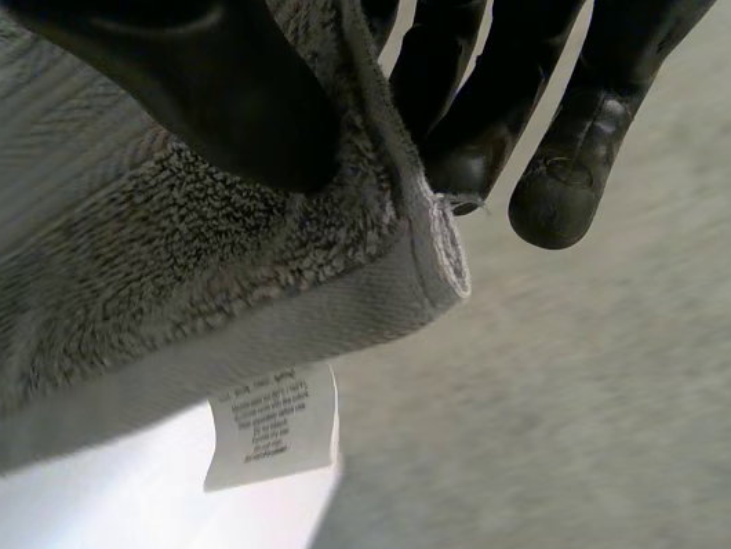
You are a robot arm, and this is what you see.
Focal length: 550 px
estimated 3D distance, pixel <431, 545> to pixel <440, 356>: 0.31 m
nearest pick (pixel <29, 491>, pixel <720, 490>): Pixel <29, 491>
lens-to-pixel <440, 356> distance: 0.76 m
